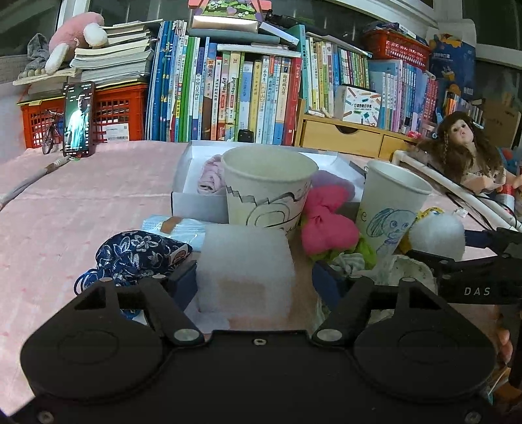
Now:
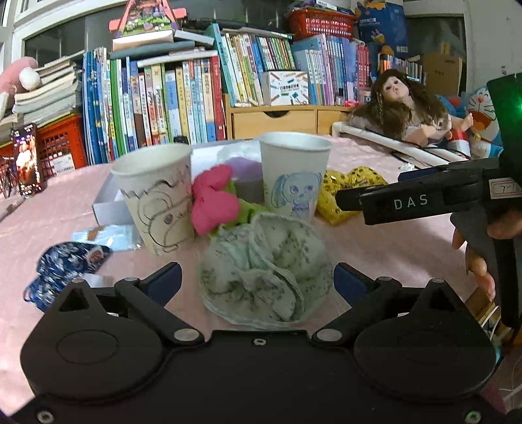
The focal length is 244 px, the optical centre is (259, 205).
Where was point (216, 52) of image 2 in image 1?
[299, 54]
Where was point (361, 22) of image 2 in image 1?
[434, 54]
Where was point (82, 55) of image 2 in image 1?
[158, 24]
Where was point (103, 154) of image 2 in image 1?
[162, 131]
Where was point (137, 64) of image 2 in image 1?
[217, 46]
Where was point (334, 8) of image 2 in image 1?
[414, 36]
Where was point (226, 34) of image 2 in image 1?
[310, 38]
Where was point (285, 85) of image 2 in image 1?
[359, 103]
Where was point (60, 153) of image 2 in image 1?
[116, 120]
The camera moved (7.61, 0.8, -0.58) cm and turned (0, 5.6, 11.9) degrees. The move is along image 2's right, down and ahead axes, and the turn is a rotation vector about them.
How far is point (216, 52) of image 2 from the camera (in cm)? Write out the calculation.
Same point in image 1: (299, 54)
Lens distortion: too large to triangulate
Estimated depth ≈ 49.8 cm
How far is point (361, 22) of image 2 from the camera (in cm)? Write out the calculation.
Same point in image 1: (434, 54)
Lens distortion: too large to triangulate
Estimated depth ≈ 61.1 cm
